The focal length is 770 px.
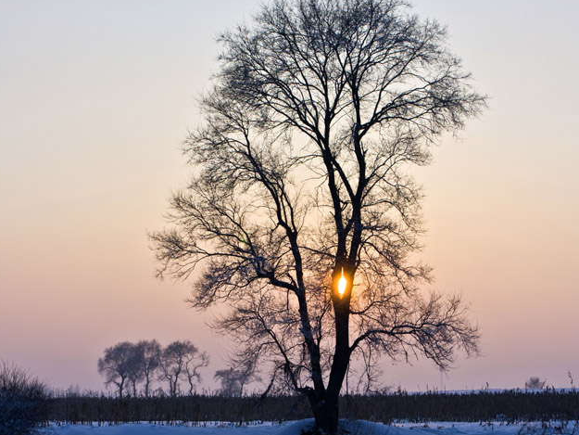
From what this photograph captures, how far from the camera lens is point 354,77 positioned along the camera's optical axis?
22.5 metres

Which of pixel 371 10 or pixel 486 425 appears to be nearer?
pixel 371 10

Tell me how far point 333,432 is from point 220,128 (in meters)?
9.60

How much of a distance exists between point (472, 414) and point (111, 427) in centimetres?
1599

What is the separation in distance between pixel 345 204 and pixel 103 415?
1346 centimetres

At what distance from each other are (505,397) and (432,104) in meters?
17.7

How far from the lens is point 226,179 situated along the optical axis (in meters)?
23.3

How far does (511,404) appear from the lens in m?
33.8

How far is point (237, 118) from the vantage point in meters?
23.3

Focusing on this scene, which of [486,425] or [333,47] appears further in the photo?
[486,425]

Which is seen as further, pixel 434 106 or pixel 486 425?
pixel 486 425

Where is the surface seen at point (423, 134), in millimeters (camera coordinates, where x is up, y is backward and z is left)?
(2482, -23218, -4052)

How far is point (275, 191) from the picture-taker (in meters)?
23.0

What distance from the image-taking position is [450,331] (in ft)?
72.0

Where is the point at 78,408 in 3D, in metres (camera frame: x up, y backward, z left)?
(-7.52, -29.86, 8.32)

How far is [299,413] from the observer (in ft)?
100

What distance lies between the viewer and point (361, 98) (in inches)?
897

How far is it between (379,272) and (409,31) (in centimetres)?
720

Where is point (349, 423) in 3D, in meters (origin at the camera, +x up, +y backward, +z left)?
(-6.12, -22.52, -1.79)

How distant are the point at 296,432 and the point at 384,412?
8.65m

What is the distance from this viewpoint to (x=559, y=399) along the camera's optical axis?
32783 mm
